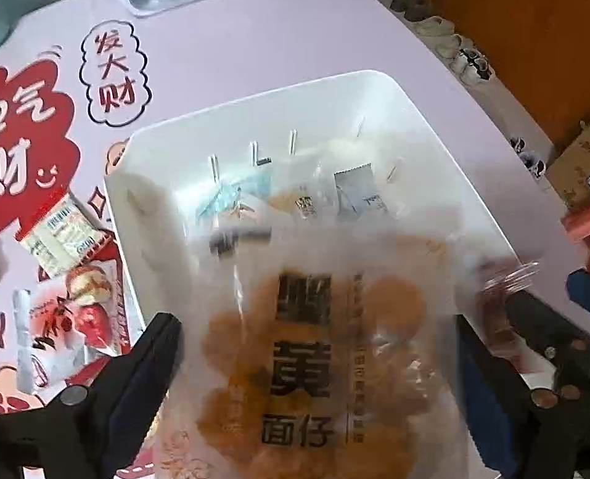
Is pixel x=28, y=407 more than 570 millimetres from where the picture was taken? No.
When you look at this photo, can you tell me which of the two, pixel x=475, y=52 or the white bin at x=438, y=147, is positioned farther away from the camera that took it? Pixel x=475, y=52.
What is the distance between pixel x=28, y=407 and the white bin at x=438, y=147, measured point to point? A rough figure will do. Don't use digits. Three hundred ninety-nine millimetres.
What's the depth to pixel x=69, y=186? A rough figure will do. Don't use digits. Three hundred twenty-three millimetres.
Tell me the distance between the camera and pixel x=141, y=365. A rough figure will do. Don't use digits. Eighty-seven millimetres.
